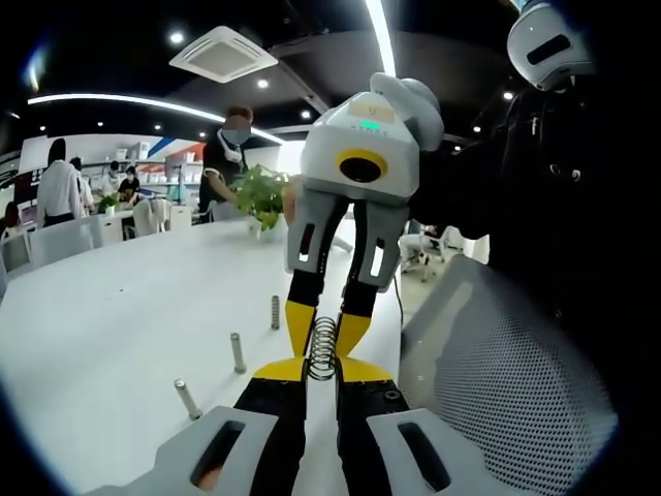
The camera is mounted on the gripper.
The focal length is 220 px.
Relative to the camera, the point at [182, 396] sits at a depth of 13.8 cm.
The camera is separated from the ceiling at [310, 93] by 319.2 cm.
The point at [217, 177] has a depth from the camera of 128.3 cm.
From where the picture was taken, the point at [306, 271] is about 15.0 cm away.
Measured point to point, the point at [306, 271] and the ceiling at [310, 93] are 429.3 cm apart.
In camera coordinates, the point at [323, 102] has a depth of 354.3 cm.
